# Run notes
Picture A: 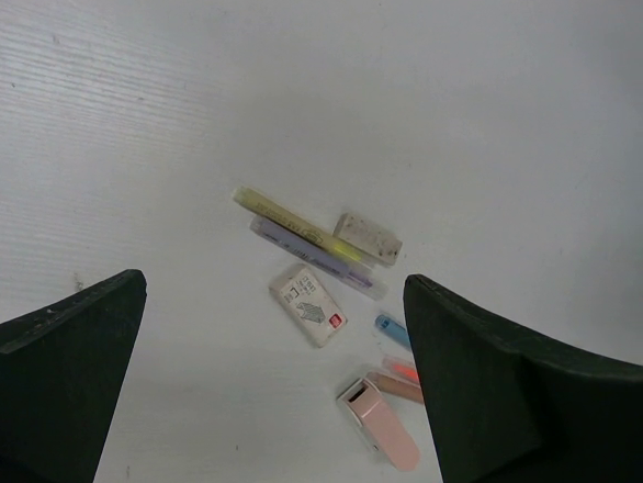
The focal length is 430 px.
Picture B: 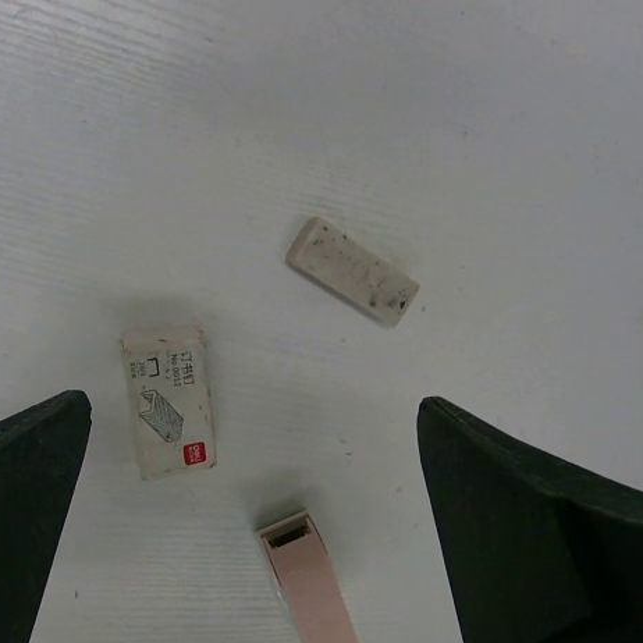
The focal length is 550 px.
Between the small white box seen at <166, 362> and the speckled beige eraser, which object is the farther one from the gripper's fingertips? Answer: speckled beige eraser
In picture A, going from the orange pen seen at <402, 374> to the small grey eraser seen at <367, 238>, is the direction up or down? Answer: up
